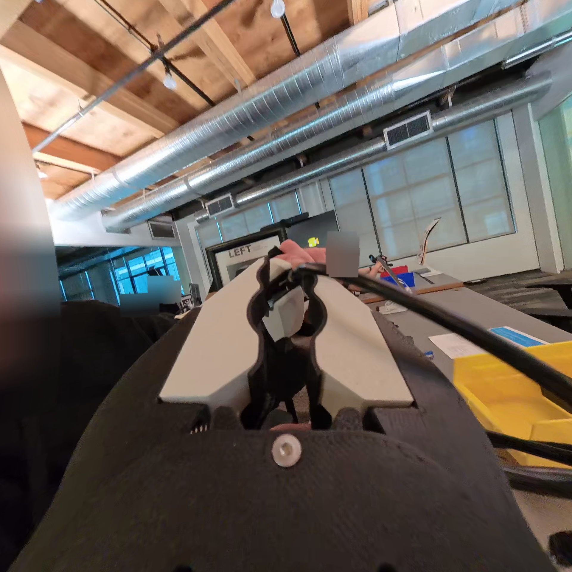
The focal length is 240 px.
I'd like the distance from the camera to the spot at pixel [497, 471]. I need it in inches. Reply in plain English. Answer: Along the camera's viewing axis, the spot at pixel [497, 471] is 2.0 inches out.
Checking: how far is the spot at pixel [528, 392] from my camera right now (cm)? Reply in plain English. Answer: Seen from the camera, the spot at pixel [528, 392] lies at a depth of 48.2 centimeters.
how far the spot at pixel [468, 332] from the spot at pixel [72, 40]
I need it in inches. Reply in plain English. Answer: The vector from the spot at pixel [468, 332] to the spot at pixel [72, 40] has a length of 137.9 inches.
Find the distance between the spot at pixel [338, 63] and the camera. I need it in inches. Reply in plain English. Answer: In camera coordinates, the spot at pixel [338, 63] has a depth of 89.0 inches.
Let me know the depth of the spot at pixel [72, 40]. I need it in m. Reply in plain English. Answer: In camera coordinates, the spot at pixel [72, 40] has a depth of 2.082 meters.
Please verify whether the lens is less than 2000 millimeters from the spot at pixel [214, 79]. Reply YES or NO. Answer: NO.
